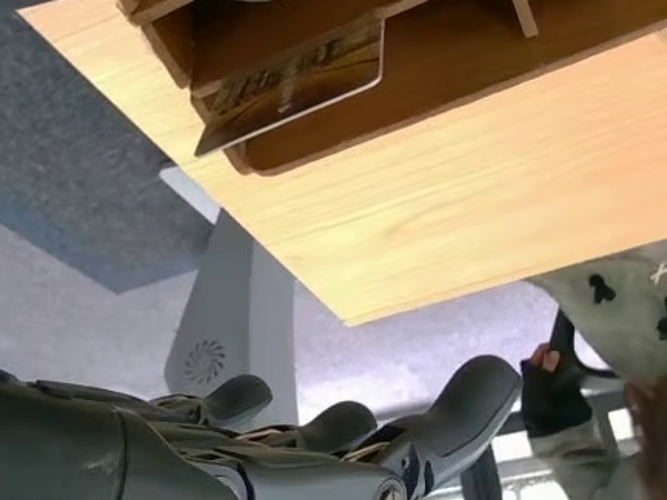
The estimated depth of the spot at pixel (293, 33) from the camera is 8.0 inches.
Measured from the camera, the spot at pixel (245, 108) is 7.4 inches away.
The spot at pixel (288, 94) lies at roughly 7.1 inches from the camera.
